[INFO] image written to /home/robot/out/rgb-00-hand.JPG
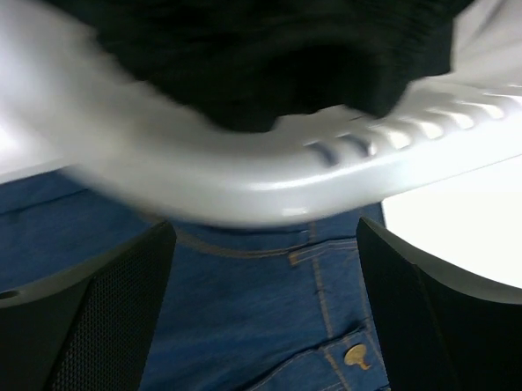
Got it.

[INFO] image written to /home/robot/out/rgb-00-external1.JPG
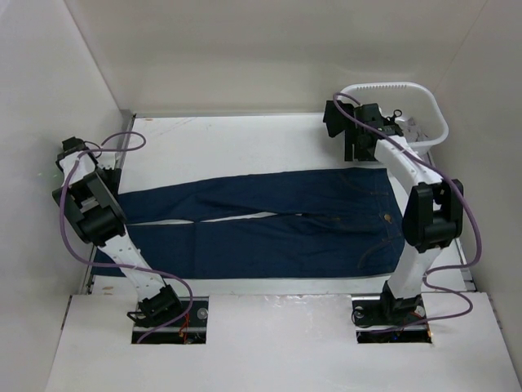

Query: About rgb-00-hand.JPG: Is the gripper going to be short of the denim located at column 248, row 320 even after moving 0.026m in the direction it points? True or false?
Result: false
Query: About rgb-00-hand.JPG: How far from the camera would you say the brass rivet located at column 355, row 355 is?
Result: 0.298m
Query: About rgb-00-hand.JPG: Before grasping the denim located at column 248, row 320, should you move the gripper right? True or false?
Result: false
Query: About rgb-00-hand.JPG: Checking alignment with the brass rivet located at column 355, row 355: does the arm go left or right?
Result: right
